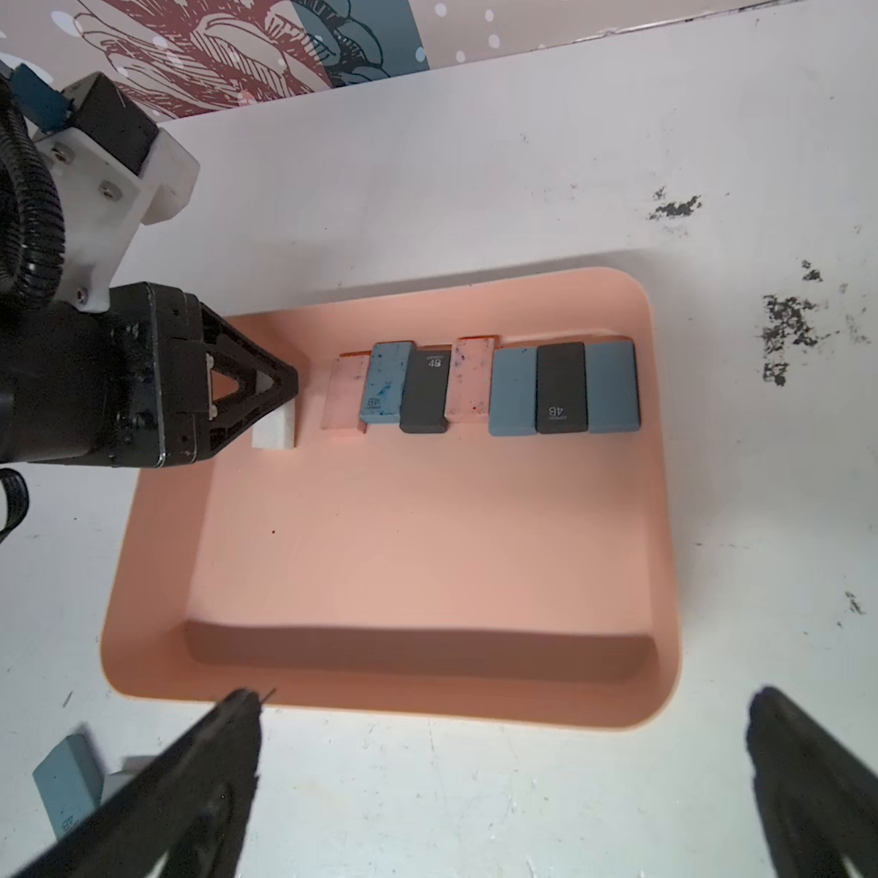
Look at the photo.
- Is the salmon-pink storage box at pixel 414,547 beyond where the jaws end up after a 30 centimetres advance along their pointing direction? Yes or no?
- no
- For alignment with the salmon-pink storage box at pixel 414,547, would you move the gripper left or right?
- left
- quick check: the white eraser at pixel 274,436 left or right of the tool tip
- left
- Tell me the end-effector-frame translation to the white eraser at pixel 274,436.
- 13.8 centimetres to the left, 4.3 centimetres down, 19.6 centimetres forward
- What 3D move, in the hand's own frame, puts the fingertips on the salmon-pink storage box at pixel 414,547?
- 4.9 centimetres to the left, 7.7 centimetres down, 14.4 centimetres forward
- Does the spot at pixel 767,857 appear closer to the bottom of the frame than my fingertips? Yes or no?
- yes
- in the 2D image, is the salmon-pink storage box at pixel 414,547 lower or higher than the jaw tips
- higher
